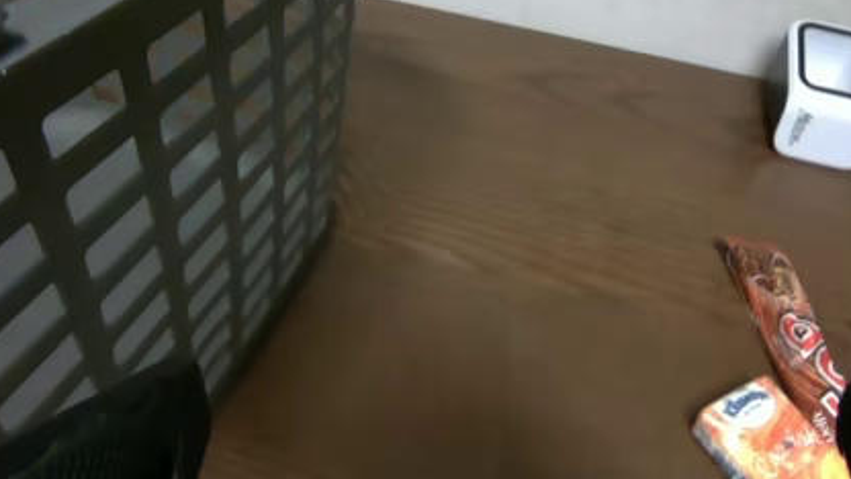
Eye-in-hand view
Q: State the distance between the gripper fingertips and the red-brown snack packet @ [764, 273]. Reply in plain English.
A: My estimate: 400 millimeters.
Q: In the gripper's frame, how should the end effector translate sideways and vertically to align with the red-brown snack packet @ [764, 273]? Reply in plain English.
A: Move the gripper 167 millimeters to the right and 197 millimeters down.
